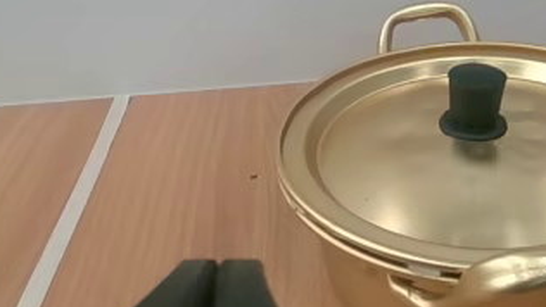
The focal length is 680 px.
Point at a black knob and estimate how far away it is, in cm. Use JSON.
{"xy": [474, 118], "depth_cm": 26.9}
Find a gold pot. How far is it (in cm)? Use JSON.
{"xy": [493, 187], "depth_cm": 24.9}
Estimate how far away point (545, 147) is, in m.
0.27
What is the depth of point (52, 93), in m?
0.51
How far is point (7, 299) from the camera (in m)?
0.33
